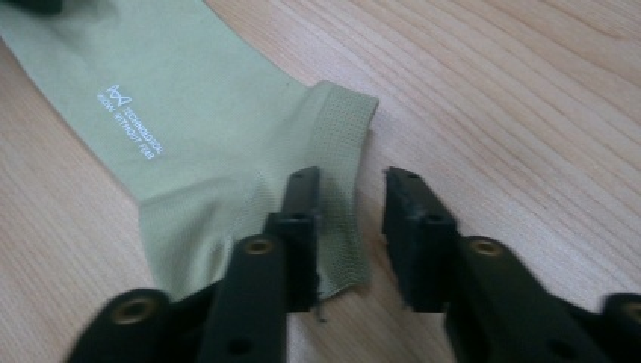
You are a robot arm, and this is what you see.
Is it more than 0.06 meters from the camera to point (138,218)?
Yes.

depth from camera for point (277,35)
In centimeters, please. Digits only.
14.6

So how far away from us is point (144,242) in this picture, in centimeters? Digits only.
11.9

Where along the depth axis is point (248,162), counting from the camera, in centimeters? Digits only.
12.6

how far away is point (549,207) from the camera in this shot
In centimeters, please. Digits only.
11.6

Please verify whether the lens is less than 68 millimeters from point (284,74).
No.

